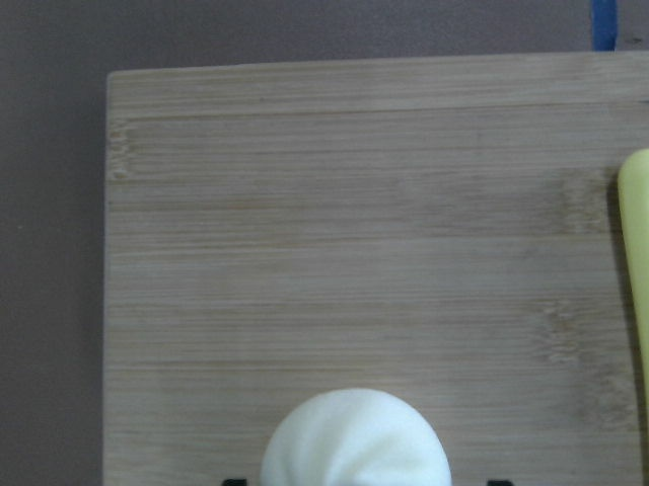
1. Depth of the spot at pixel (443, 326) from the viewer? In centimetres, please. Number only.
16.3
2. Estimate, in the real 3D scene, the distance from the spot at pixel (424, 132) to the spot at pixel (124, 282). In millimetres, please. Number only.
121
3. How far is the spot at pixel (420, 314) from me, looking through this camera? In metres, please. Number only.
0.164
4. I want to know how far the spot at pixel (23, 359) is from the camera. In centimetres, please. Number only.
17.5
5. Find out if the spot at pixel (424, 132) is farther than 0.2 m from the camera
No.
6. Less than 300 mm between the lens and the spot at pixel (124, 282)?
Yes.
